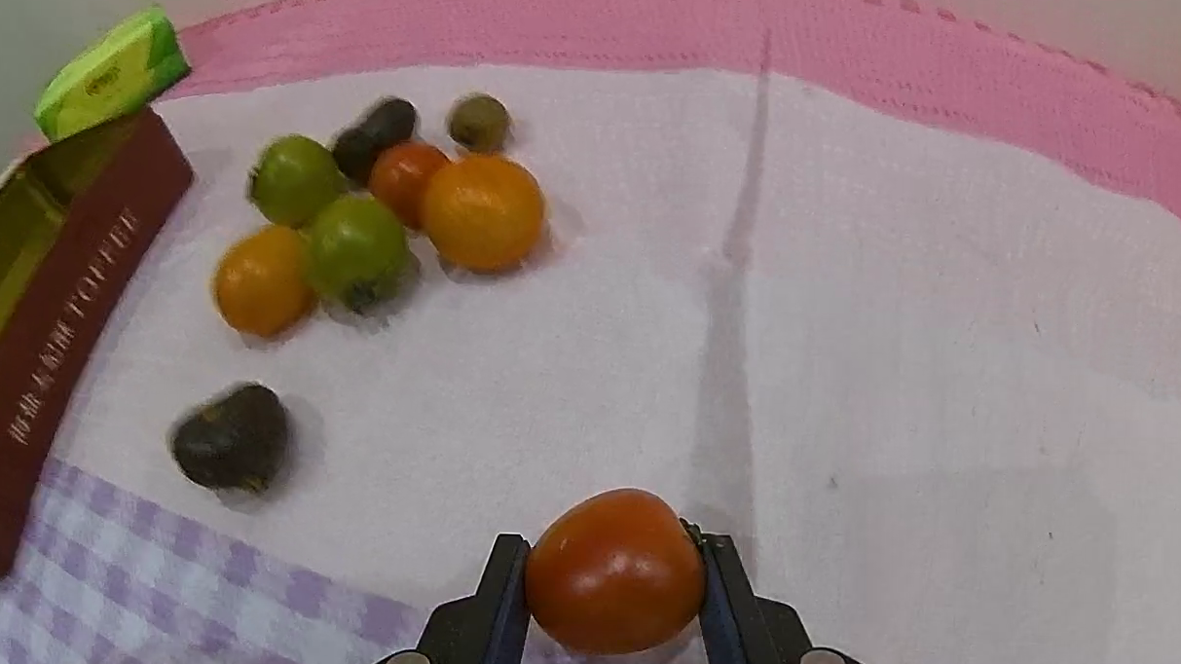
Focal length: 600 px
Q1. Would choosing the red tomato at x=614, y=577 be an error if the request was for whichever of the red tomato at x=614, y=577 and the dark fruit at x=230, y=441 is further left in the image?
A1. yes

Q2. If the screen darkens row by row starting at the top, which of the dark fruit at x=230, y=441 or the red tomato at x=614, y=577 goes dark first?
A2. the dark fruit

